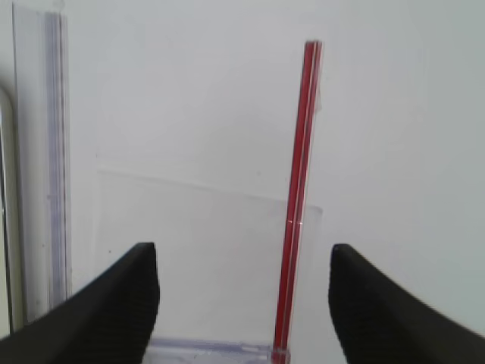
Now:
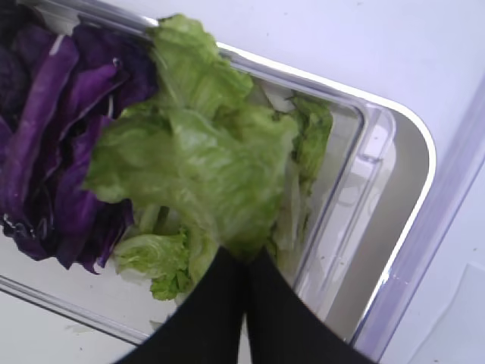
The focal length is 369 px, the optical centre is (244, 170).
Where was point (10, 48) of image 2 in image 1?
out of view
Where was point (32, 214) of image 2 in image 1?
out of view
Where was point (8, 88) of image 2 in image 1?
out of view
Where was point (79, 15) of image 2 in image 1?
out of view
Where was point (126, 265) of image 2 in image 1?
out of view
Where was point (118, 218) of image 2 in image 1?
out of view
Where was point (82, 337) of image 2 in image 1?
out of view
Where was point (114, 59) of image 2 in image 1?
out of view
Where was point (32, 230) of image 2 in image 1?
out of view
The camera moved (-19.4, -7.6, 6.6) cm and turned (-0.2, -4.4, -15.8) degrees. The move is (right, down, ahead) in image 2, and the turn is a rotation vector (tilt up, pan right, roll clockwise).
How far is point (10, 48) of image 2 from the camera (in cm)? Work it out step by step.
Same point in image 1: out of view, so can't triangulate
Estimated depth ≈ 17.6 cm
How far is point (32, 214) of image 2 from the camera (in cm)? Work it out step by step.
Same point in image 1: out of view, so can't triangulate
Estimated depth ≈ 18.6 cm
